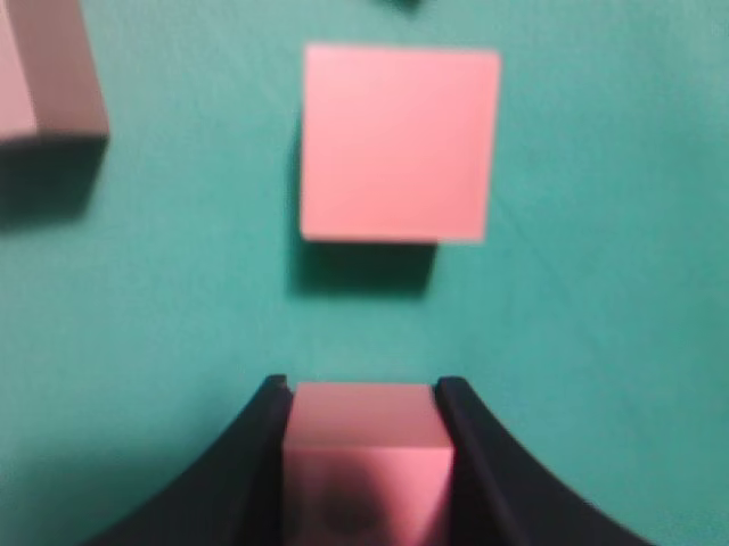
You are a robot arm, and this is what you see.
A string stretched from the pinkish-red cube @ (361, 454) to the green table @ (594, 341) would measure 2.7 inches.
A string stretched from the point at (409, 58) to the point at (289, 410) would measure 2.7 inches.
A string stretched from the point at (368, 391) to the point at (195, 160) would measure 2.4 inches.
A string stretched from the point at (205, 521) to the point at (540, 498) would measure 1.6 inches.
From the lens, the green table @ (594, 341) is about 5.2 inches away.
